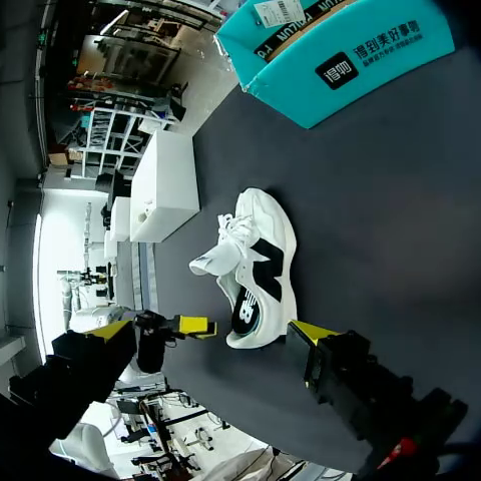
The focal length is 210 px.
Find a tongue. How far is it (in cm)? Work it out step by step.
Pixel: (221, 258)
Edges: (208, 250), (224, 275)
Size in the image = √((224 - 208)² + (275 - 250)²) = 30 px
Real size ≈ 4.6 cm
Distance from the camera = focal length · real size / size in the image = 210 · 4.6 / 30 = 32.2 cm
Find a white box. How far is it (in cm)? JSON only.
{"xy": [163, 200], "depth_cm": 57.1}
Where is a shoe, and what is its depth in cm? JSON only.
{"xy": [251, 260], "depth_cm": 32.8}
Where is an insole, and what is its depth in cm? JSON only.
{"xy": [247, 315], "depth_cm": 33.1}
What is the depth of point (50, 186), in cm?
381.9
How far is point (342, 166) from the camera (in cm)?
26.6
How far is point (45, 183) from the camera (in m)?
3.752
